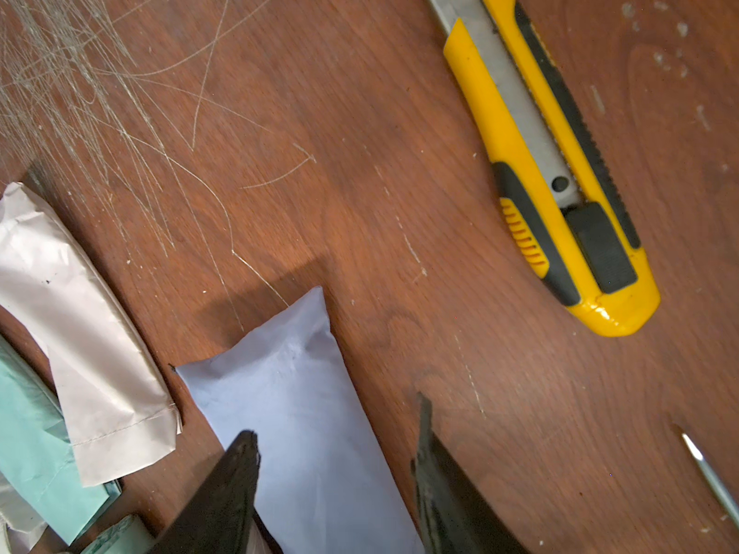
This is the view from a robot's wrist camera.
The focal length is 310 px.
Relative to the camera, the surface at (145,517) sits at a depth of 21.6cm.
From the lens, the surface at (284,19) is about 14.4cm away.
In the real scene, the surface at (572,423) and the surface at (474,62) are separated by 16.3cm, point to point.
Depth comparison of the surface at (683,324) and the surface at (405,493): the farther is the surface at (405,493).
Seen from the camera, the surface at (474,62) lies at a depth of 12.4cm.
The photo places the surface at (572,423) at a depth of 16.6cm.
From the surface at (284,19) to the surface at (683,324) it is 22.3cm.
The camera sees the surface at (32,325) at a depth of 16.6cm.
